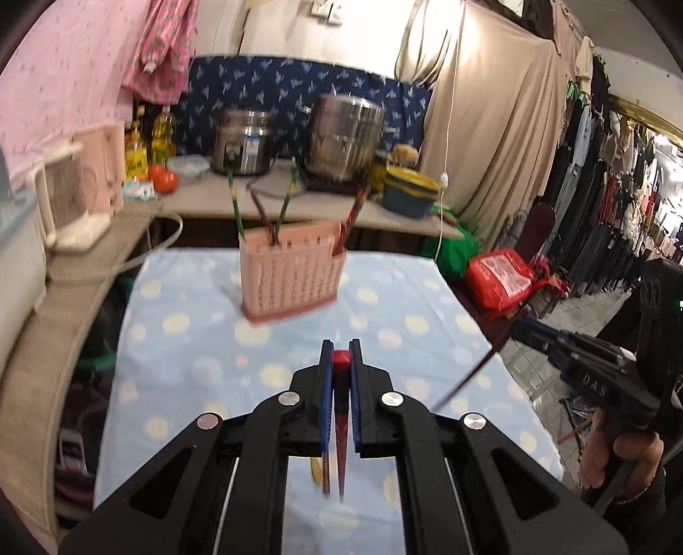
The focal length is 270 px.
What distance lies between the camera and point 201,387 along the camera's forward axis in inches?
12.50

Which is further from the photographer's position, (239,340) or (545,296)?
(545,296)

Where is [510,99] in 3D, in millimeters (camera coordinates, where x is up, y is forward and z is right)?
(916, 932, 875)

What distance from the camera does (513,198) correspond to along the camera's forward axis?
1.206 metres

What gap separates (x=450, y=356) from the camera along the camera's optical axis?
0.467 metres

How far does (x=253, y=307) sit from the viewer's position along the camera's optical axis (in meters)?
0.423

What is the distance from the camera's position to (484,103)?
0.980m

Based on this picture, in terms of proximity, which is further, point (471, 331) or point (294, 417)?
point (471, 331)

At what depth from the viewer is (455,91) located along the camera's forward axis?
95.5 cm

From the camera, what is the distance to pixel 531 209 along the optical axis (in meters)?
1.157

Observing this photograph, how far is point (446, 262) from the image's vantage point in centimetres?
112.3

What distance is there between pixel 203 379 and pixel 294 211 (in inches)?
22.33

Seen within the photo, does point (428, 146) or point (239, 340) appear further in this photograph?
point (428, 146)

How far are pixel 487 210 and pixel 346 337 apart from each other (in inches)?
51.62

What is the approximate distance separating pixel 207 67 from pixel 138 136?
48.6 cm

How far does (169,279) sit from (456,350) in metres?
0.602

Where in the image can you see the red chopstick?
(341, 412)

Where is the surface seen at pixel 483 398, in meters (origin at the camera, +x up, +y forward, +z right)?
(-0.219, 0.396, 0.257)
